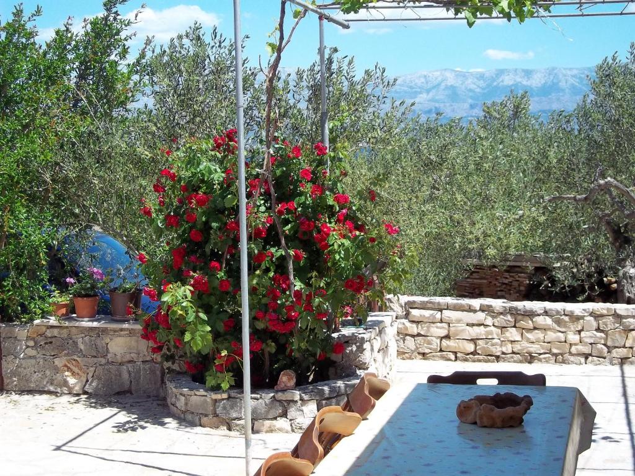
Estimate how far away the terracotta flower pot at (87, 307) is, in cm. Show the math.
Edges: (72, 299), (99, 299)
Actual size: about 25.2 cm
Size in the image = 99 - 72 = 27 px
Focal length: about 710 px
Depth = focal length * actual size / size in the image = 710 * 25.2 / 27 = 662.7 cm
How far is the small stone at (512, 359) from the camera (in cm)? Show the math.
Edges: (498, 357), (529, 359)
Actual size: about 33.9 cm
Size in the image = sqrt((529 - 498)^2 + (359 - 357)^2) = 31 px
Depth = focal length * actual size / size in the image = 710 * 33.9 / 31 = 776.4 cm
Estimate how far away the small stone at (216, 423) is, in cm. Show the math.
Edges: (200, 422), (227, 423)
Actual size: about 21.9 cm
Size in the image = sqrt((227 - 200)^2 + (423 - 422)^2) = 27 px
Depth = focal length * actual size / size in the image = 710 * 21.9 / 27 = 575.9 cm
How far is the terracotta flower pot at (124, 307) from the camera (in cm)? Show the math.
Edges: (123, 291), (123, 320)
Actual size: about 28.0 cm
Size in the image = 320 - 291 = 29 px
Depth = focal length * actual size / size in the image = 710 * 28.0 / 29 = 685.5 cm
